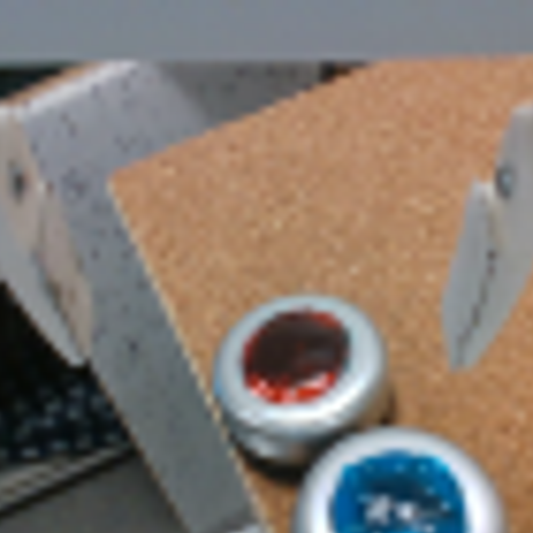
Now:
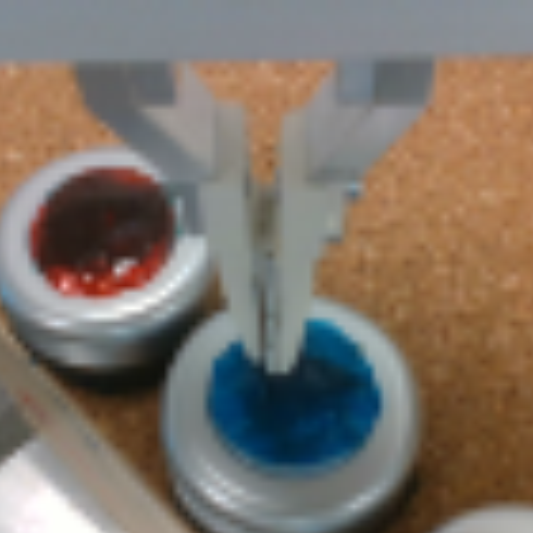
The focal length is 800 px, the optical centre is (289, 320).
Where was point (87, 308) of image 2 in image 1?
[268, 410]
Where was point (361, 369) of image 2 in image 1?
[455, 504]
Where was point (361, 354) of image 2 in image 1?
[459, 492]
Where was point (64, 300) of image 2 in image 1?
[254, 401]
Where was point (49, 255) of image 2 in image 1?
[252, 366]
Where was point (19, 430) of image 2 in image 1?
[253, 524]
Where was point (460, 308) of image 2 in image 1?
out of view
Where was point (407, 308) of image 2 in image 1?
out of view
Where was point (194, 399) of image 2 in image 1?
[321, 496]
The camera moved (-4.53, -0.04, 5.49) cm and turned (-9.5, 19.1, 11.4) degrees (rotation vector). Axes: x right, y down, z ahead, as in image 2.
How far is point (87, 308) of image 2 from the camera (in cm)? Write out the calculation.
Match in image 1: (268, 410)
Lens distortion: small
With the camera's turn undone = (268, 410) rotated by (9.5, -19.1, -11.4) degrees = (-3, 308)
Shift in x = -3 − 87 = -90 px
Pixels from centre = -3 − 289 = -292 px
Depth = (focal length × move right − pixels from centre × move ahead) ÷ shift = (800 × (-4.53) − (-292) × 5.49) ÷ (-90) = (-3624 − (-1603.08)) ÷ (-90) = -2020.92 ÷ (-90) = 22.5 cm
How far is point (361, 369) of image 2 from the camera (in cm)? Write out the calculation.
Match in image 1: (455, 504)
Lens distortion: small
With the camera's turn undone = (455, 504) rotated by (9.5, -19.1, -11.4) degrees = (205, 357)
Shift in x = 205 − 361 = -156 px
Pixels from centre = 205 − 289 = -84 px
Depth = (focal length × move right − pixels from centre × move ahead) ÷ shift = (800 × (-4.53) − (-84) × 5.49) ÷ (-156) = (-3624 − (-461.16)) ÷ (-156) = -3162.84 ÷ (-156) = 20.3 cm
